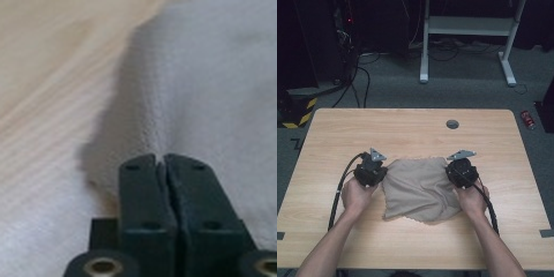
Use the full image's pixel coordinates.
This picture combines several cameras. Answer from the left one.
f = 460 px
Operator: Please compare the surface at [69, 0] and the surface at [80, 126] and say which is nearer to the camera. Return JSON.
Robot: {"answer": "surface at [80, 126]"}
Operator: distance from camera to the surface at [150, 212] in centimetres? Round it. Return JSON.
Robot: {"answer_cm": 9}
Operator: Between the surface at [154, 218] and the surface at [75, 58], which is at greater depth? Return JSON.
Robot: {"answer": "surface at [75, 58]"}
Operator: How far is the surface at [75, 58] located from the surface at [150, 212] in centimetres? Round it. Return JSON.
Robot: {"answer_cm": 10}
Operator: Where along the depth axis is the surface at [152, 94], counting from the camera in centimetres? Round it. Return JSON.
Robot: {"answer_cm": 15}
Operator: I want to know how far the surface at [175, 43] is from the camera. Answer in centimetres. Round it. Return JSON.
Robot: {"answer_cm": 17}
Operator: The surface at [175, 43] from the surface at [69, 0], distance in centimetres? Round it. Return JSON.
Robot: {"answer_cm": 5}
